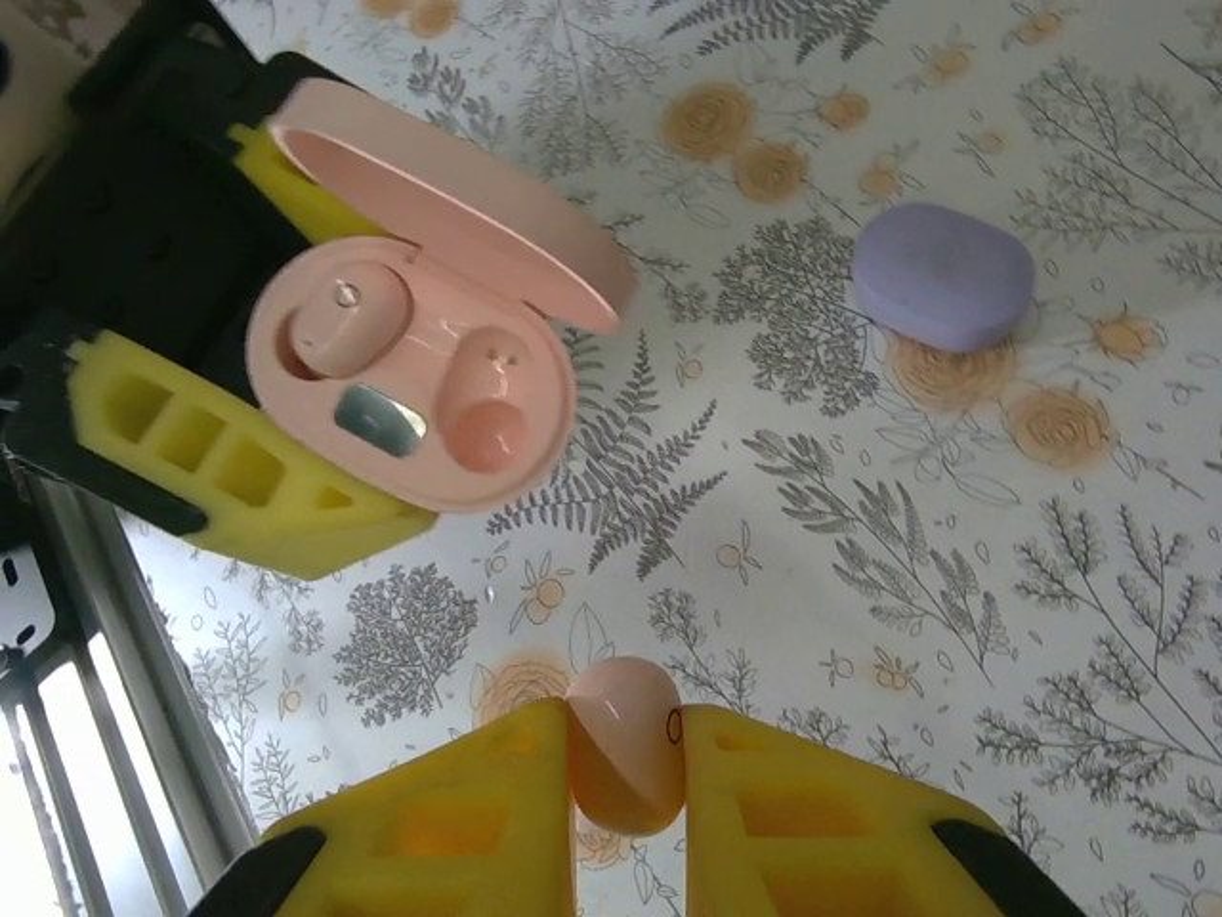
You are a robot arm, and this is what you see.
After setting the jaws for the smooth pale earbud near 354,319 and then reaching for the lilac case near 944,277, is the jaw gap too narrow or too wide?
too narrow
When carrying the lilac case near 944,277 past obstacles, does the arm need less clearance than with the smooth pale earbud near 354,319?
no
